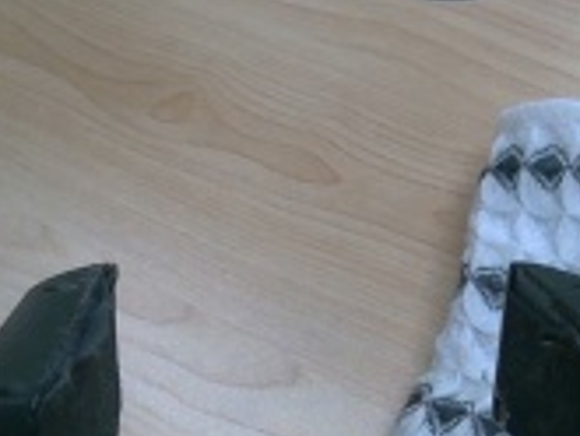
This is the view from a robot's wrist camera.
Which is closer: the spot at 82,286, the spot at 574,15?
spot at 82,286

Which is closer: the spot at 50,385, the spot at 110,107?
spot at 50,385

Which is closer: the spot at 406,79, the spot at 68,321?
spot at 68,321

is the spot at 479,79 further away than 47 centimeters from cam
nope

